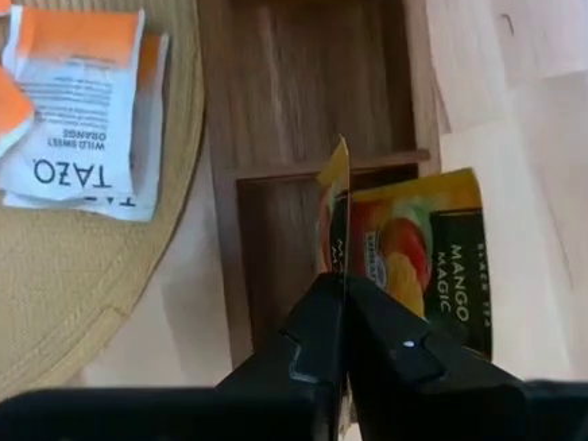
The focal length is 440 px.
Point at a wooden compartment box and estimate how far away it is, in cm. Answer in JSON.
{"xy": [312, 76], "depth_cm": 19.3}
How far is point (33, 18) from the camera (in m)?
0.189
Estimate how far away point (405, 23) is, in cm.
15.0
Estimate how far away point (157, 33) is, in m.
0.197
